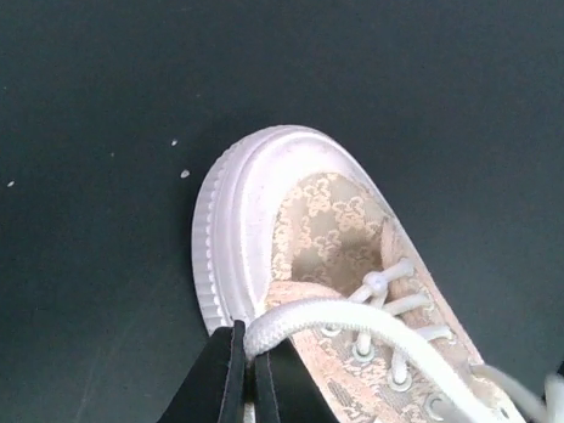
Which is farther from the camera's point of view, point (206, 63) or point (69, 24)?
point (206, 63)

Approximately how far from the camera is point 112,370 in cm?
20.0

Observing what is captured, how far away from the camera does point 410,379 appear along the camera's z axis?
0.604ft

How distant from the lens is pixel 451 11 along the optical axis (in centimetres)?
35.9

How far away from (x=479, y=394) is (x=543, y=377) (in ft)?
0.455

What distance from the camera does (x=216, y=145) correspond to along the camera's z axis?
0.249 m

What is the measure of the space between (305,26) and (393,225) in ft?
0.491

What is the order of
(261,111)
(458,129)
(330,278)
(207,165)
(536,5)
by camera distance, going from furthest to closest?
(536,5)
(458,129)
(261,111)
(207,165)
(330,278)

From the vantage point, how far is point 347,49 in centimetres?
30.6

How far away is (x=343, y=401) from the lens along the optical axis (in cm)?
18.2

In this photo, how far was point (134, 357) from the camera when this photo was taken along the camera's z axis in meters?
0.205

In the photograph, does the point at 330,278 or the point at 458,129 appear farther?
the point at 458,129

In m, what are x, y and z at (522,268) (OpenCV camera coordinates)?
(0.150, 0.035, 0.312)

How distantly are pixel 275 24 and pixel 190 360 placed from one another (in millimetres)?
199

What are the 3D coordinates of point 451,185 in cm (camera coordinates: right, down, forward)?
(10.6, -1.7, 30.8)

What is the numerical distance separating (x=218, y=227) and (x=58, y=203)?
7.6 cm

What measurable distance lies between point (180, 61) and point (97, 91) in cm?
4.9

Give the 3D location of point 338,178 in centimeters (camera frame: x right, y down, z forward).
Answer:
(2.4, -1.5, 21.2)

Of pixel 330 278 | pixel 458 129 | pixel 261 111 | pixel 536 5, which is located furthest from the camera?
pixel 536 5

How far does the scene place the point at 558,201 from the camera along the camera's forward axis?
34.4 cm

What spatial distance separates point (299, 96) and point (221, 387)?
232 millimetres

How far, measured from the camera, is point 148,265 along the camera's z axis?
0.715 feet
